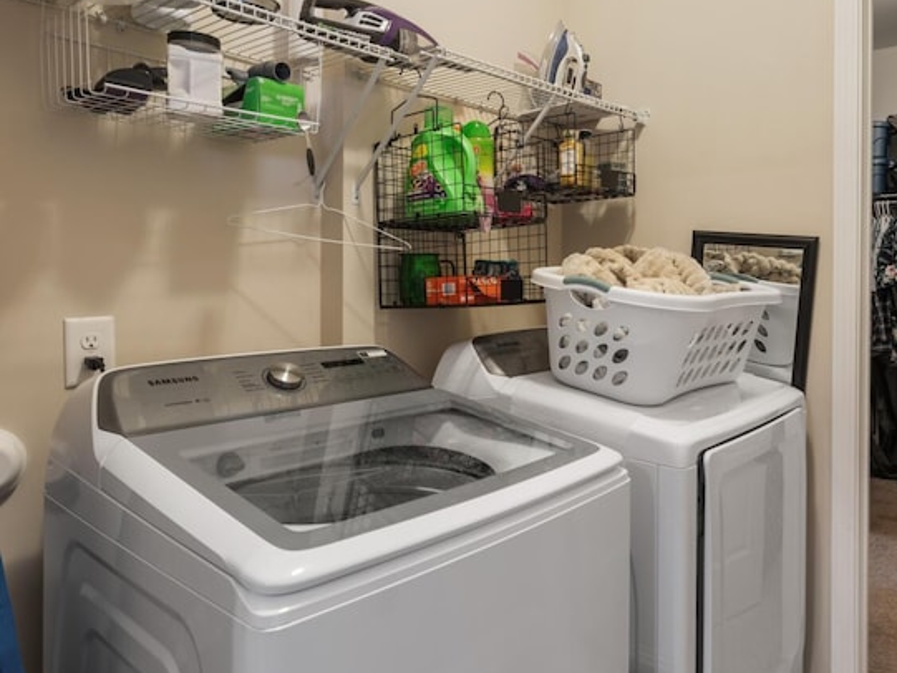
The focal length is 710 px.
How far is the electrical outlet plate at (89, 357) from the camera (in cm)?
135.6
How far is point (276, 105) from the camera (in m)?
1.386
